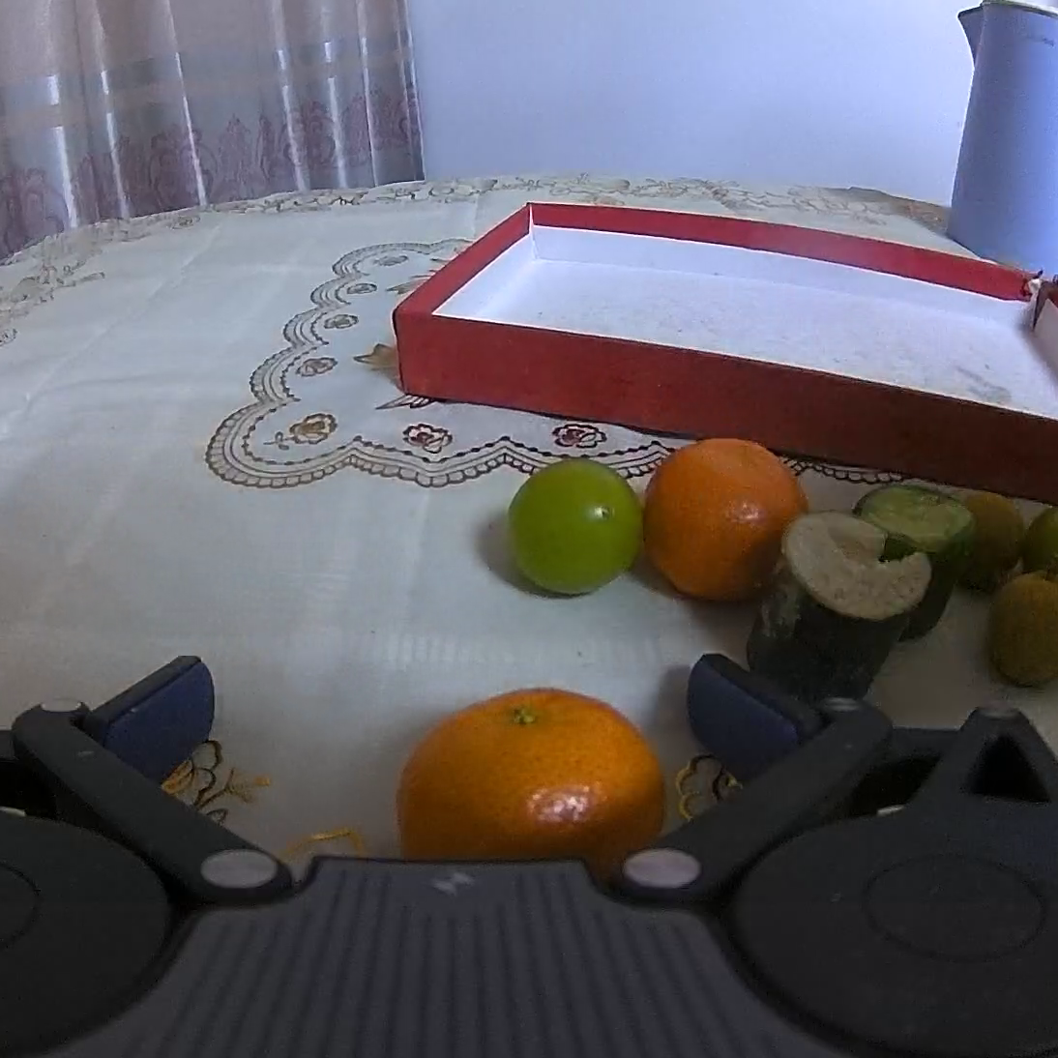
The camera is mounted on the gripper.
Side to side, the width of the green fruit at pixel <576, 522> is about three centimetres.
